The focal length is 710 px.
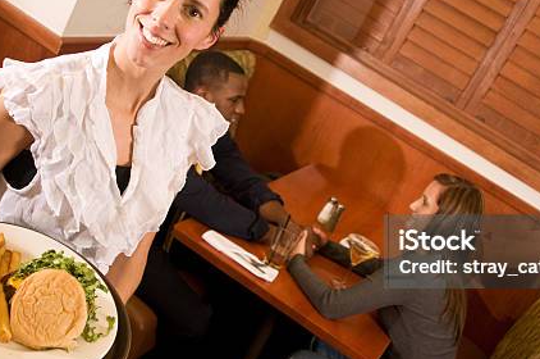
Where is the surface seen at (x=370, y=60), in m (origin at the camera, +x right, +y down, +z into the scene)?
(0.50, -0.59, 3.51)

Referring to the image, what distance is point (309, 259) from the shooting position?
257 cm

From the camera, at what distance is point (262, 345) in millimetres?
2510

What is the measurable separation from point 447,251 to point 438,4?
1.49 metres

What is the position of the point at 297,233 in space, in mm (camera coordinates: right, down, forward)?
(96, 188, 2460)

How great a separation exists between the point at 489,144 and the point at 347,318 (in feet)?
4.69

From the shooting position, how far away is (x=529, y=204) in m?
3.32

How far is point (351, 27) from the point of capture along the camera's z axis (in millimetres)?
3550

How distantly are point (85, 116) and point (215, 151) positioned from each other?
5.21 feet

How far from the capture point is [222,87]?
109 inches

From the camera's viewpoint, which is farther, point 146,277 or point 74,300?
point 146,277

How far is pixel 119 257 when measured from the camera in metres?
1.64

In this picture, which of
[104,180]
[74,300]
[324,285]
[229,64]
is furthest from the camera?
[229,64]

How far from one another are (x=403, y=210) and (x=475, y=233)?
3.02 feet

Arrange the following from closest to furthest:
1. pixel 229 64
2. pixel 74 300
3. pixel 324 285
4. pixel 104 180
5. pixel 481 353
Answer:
1. pixel 74 300
2. pixel 104 180
3. pixel 324 285
4. pixel 229 64
5. pixel 481 353

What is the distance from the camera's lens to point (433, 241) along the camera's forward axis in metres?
2.44

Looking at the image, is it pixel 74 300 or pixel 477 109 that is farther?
pixel 477 109

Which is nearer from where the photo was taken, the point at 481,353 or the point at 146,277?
the point at 146,277

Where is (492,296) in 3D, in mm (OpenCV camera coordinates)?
(1102, 582, 3484)

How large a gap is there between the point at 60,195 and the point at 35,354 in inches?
15.5

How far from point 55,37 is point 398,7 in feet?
5.99

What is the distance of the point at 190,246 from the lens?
234cm

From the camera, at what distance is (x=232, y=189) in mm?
2958
